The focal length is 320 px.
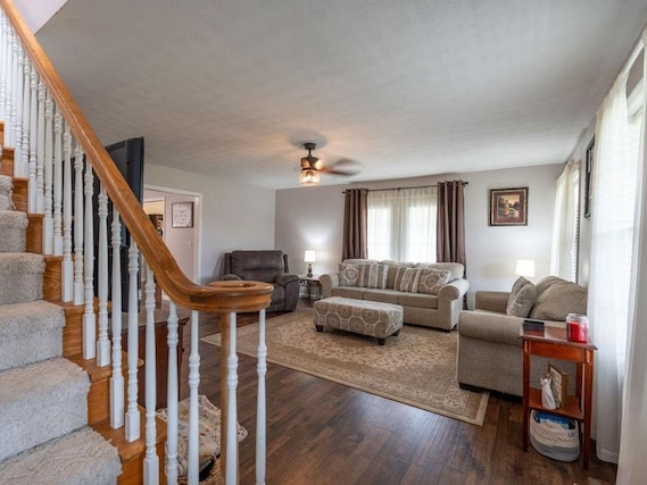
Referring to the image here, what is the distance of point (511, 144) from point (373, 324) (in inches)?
105

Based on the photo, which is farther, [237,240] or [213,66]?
[237,240]

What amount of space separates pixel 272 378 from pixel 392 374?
3.58 feet

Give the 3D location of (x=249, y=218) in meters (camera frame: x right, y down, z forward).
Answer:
(-1.57, -0.50, 6.75)

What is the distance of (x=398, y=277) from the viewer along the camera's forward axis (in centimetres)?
534

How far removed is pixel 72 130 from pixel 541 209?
18.3 ft

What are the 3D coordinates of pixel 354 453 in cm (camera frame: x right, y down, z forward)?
(17, 122, 188)

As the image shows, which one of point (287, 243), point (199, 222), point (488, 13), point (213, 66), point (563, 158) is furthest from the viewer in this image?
point (287, 243)

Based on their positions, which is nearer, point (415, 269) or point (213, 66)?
point (213, 66)

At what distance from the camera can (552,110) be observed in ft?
9.50

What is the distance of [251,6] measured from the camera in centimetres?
159

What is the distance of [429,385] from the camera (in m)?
2.77

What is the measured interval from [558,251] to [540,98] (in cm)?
218

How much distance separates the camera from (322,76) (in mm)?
2263

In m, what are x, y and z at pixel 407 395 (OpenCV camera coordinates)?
(0.66, 1.21, 2.58)

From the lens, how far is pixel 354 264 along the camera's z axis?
5782mm

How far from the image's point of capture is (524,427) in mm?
1953

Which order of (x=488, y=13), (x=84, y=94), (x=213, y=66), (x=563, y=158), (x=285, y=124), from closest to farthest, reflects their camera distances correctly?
(x=488, y=13) < (x=213, y=66) < (x=84, y=94) < (x=285, y=124) < (x=563, y=158)

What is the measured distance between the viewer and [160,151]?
4.19 metres

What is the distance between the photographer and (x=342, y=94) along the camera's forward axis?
255 cm

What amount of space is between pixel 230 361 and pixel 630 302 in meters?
1.80

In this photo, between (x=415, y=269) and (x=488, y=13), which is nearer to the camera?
(x=488, y=13)

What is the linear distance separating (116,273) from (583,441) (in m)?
2.51
